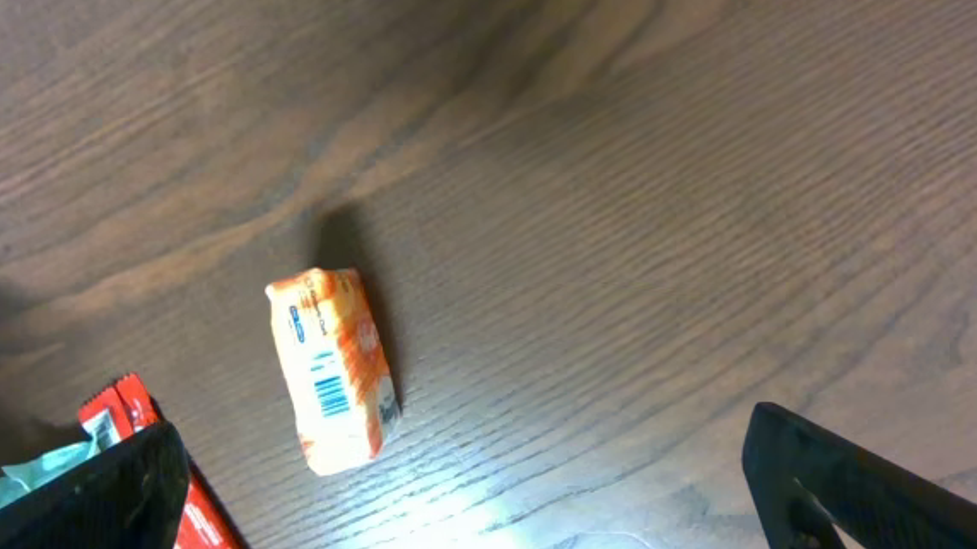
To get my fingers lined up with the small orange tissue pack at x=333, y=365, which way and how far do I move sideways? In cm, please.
4 cm to the left
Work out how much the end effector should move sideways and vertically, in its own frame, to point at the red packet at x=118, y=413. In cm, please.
16 cm to the left; 11 cm down
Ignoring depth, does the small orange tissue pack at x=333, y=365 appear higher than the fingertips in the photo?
yes
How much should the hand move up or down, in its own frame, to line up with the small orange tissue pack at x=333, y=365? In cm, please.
5 cm down
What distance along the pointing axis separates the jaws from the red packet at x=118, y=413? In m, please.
0.14 m
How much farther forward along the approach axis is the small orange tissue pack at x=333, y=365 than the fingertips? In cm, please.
10 cm
